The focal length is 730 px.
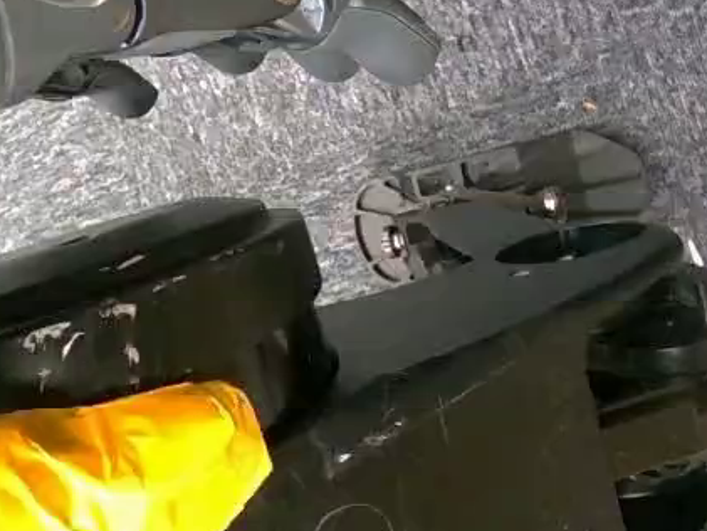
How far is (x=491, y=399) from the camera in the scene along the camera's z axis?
4.50 inches

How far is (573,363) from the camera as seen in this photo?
128mm

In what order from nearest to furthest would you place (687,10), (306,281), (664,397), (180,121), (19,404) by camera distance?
(19,404)
(306,281)
(664,397)
(687,10)
(180,121)

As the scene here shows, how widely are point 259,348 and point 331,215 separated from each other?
1.054ft

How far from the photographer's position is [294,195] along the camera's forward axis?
0.422 meters

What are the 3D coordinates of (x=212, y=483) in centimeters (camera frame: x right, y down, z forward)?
(-1.6, 2.5, 8.3)

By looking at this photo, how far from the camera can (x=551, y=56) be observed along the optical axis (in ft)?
1.148

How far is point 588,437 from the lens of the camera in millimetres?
129

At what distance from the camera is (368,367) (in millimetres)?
114

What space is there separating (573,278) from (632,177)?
0.716ft

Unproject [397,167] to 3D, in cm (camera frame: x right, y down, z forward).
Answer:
(2.1, -5.2, 39.3)

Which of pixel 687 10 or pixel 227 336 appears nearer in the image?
pixel 227 336

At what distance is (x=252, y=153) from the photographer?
0.426m

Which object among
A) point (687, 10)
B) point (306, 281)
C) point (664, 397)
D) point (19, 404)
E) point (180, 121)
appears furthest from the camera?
point (180, 121)

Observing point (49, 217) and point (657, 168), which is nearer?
point (657, 168)

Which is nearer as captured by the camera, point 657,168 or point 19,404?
point 19,404

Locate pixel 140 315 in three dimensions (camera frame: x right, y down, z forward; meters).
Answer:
(-0.025, 0.006, 0.083)

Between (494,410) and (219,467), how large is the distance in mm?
48

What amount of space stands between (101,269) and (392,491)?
0.049 metres

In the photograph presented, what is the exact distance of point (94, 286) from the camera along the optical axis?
84mm

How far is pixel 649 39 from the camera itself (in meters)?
0.334

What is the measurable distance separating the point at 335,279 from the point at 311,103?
100 millimetres

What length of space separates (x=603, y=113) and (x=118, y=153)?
29.2 cm
